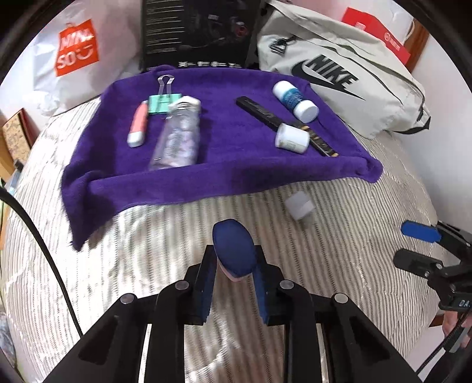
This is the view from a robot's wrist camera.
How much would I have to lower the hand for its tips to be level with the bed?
Approx. 18 mm.
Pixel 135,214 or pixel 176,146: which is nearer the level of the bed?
Pixel 135,214.
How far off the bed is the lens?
Approx. 148 mm.
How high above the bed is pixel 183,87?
Approx. 15 mm.
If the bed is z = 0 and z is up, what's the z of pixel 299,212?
Approx. 16 mm.
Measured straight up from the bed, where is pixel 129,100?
Approx. 18 mm.
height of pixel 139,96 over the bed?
Approx. 17 mm.
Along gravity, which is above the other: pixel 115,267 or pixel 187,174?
Pixel 187,174.
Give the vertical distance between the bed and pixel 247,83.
Approx. 20 mm.
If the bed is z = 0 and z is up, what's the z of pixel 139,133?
Approx. 19 mm.
